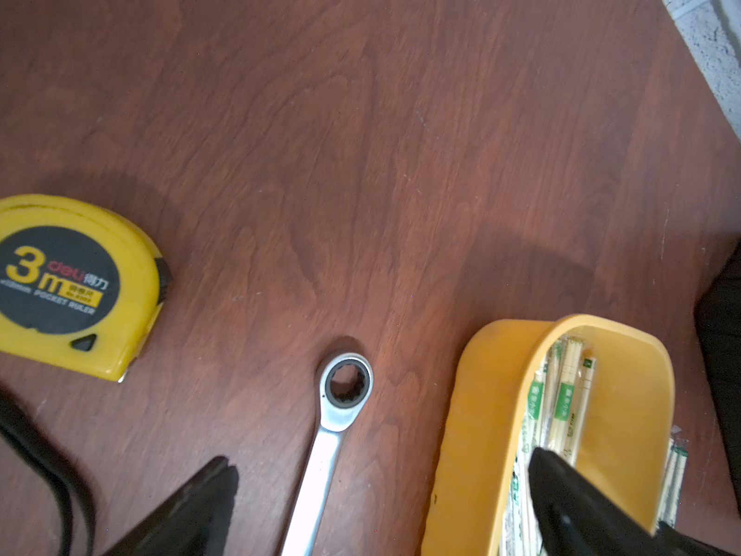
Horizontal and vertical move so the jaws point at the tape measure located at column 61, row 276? left by 11.1 centimetres and up by 4.2 centimetres
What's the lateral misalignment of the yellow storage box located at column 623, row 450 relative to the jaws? right by 18.8 centimetres
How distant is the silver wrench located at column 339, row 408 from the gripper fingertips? about 7.9 centimetres
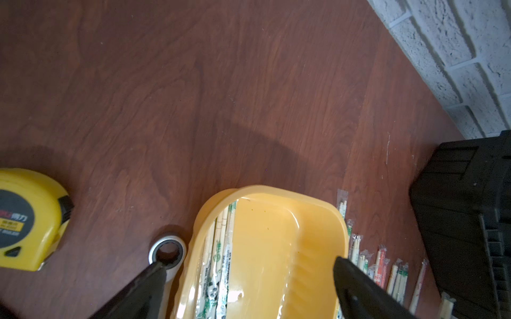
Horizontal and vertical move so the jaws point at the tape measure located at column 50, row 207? left by 13.2 centimetres and up by 1.0 centimetres
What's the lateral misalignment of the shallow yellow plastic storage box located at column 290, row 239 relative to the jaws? right by 4.9 centimetres
